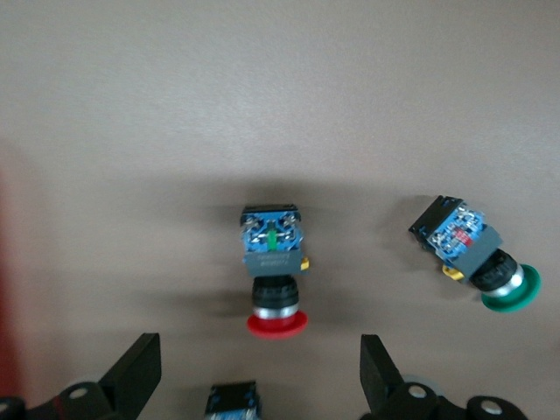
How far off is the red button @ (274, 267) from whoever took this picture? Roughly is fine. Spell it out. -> twenty centimetres
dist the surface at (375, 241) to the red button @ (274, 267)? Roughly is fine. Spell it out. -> eight centimetres
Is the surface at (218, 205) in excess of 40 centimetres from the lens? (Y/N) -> N
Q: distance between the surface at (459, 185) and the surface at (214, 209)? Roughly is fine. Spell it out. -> seventeen centimetres
